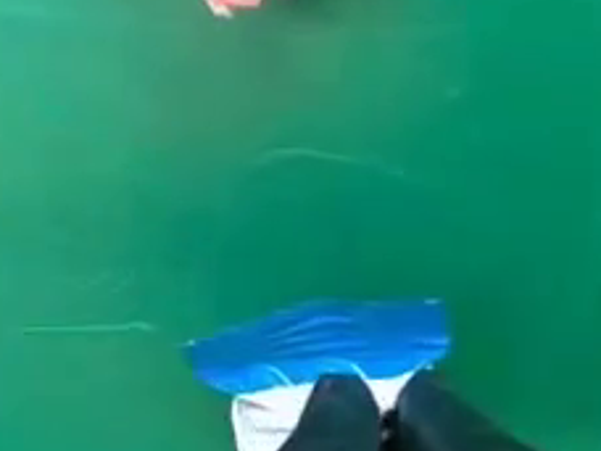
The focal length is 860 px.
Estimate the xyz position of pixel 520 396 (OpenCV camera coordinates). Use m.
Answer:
(0.029, 0.022, 0.110)

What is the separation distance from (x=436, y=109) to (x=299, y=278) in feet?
0.093

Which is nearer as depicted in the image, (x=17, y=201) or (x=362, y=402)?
(x=362, y=402)

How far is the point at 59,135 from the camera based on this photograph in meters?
0.118

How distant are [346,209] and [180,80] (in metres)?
0.027

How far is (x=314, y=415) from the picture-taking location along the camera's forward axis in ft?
0.297

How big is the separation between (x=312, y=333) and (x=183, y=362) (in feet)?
0.073

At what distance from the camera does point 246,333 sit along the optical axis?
11.3 cm

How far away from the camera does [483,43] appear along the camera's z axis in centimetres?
10.3

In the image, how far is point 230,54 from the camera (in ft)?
0.361

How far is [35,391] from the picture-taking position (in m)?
0.128

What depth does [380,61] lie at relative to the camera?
106 millimetres

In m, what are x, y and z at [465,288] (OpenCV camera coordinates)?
(0.021, 0.008, 0.109)

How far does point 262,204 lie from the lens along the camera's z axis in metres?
0.113

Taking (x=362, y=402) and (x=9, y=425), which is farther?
(x=9, y=425)

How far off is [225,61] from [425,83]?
26mm
